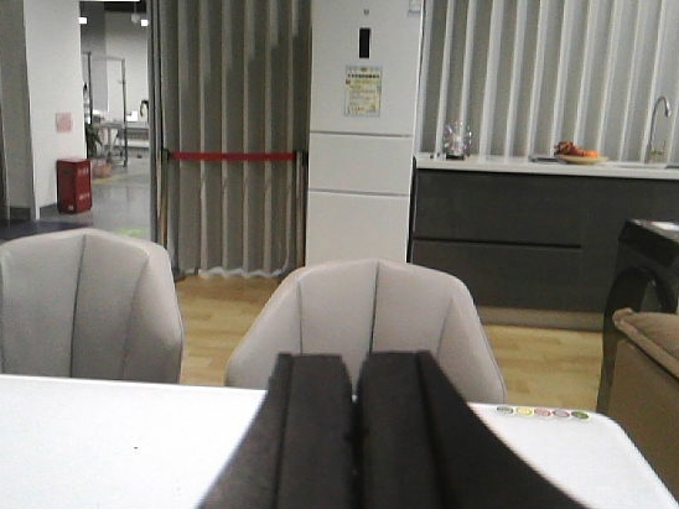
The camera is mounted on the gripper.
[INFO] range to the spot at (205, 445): 82 cm
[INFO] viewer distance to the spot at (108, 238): 131 cm
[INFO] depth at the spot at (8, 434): 83 cm
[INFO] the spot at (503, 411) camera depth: 95 cm
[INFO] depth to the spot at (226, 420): 88 cm
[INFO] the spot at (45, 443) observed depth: 81 cm
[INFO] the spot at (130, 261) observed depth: 128 cm
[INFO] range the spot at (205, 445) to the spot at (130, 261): 57 cm
